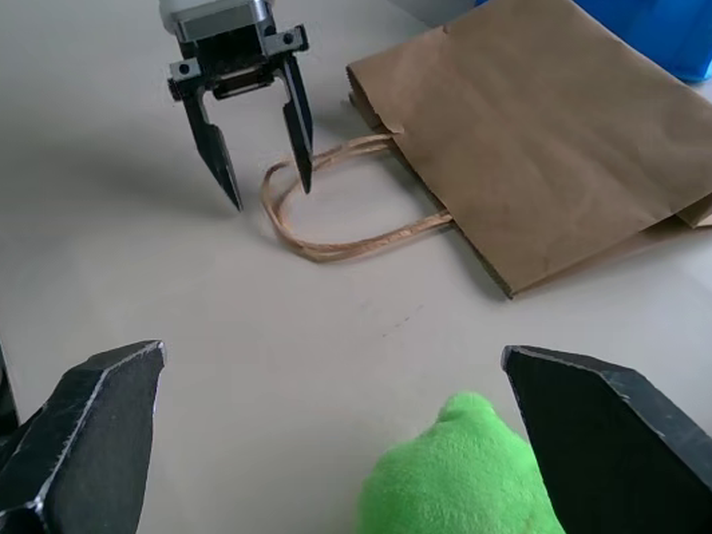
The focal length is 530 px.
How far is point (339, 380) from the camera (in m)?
0.247
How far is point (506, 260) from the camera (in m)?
0.281
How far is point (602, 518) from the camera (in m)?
0.074
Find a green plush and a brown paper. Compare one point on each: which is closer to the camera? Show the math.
Green plush: at (454, 501), depth ~ 16.5 cm
Brown paper: at (558, 145), depth ~ 30.9 cm
Comparison: 16.5 < 30.9
Closer to the camera: green plush
